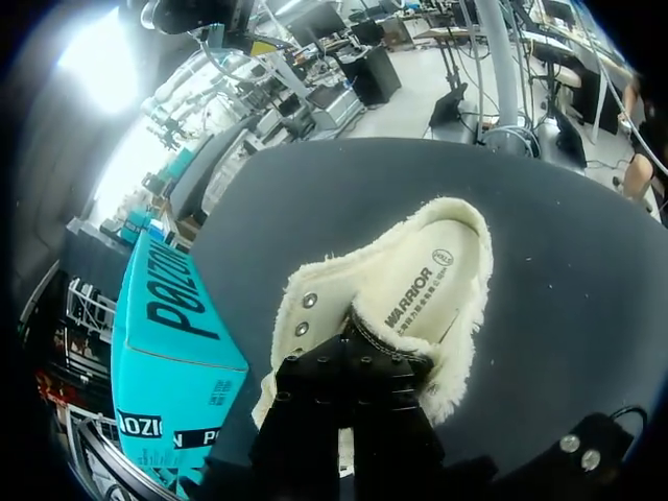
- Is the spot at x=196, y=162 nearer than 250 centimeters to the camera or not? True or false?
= True.
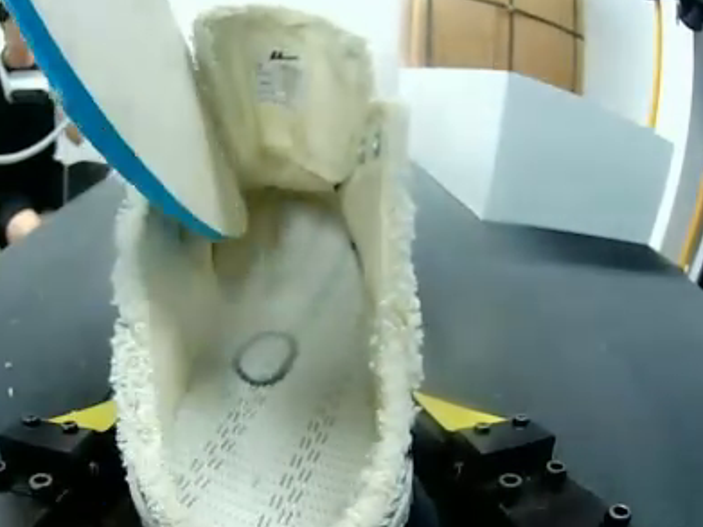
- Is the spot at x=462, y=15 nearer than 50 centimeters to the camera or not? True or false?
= False.
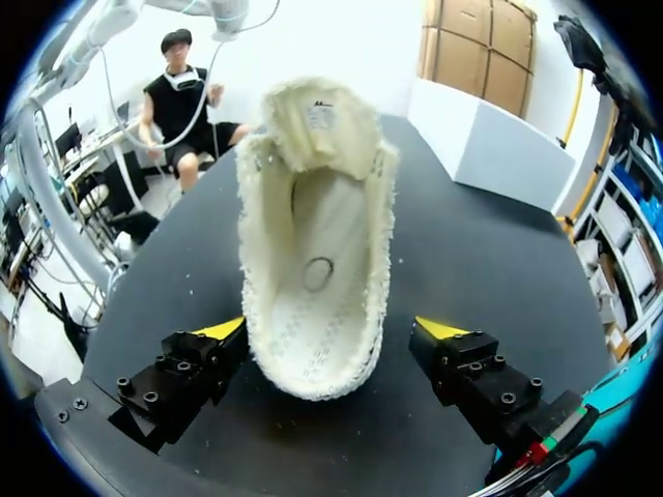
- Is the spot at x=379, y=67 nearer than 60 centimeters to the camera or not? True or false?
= False.
